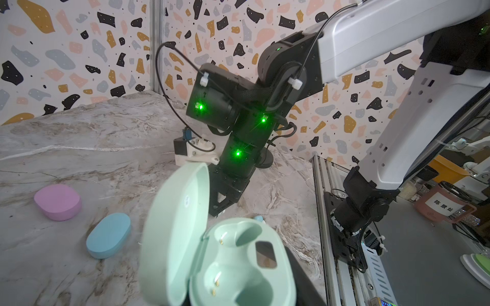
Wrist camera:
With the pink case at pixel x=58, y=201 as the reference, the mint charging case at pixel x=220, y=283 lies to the right in the picture.
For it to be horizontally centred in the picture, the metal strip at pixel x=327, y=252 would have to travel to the left.
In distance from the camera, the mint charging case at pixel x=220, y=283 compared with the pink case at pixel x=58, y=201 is closer.
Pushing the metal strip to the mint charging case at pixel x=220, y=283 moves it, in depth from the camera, closer
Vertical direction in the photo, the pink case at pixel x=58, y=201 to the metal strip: down.
